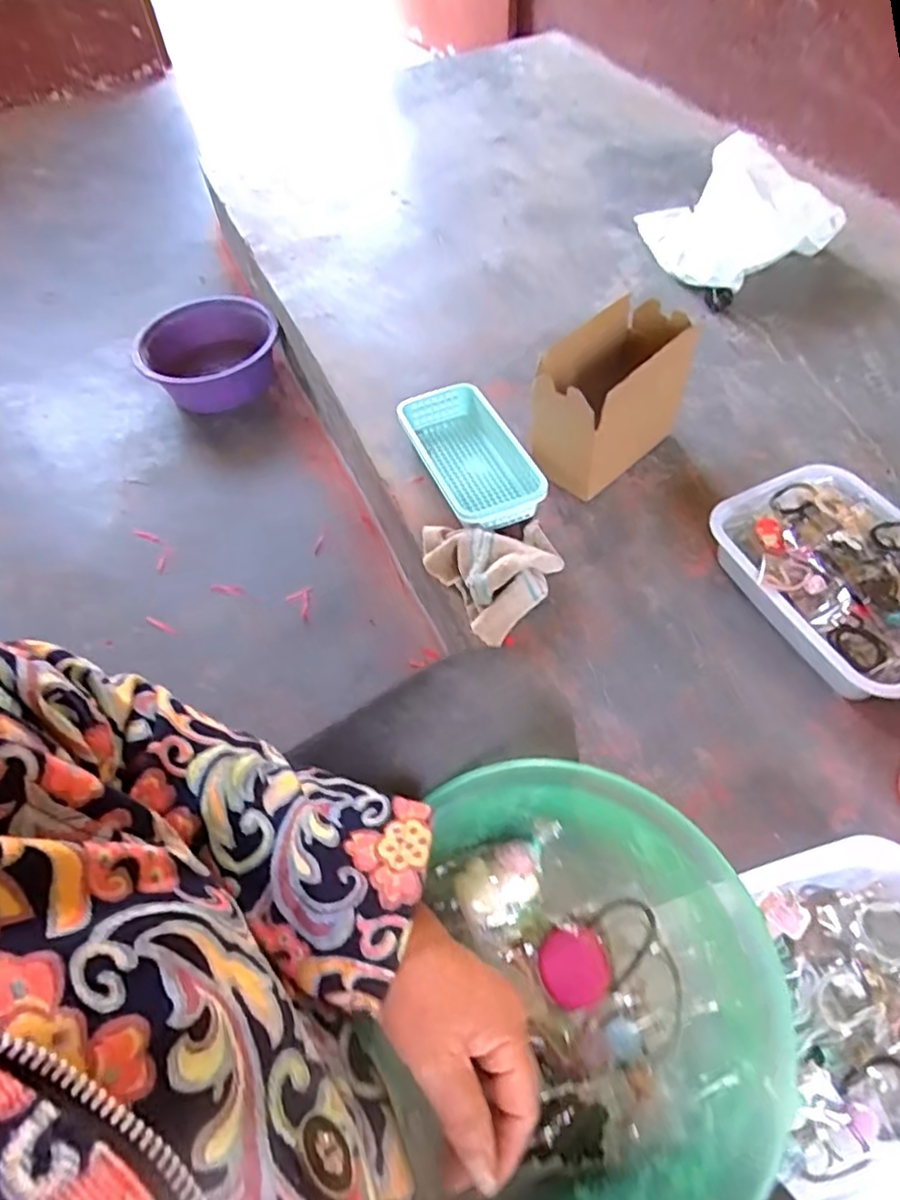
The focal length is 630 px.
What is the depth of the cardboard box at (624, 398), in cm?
83.4
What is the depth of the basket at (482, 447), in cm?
89.5
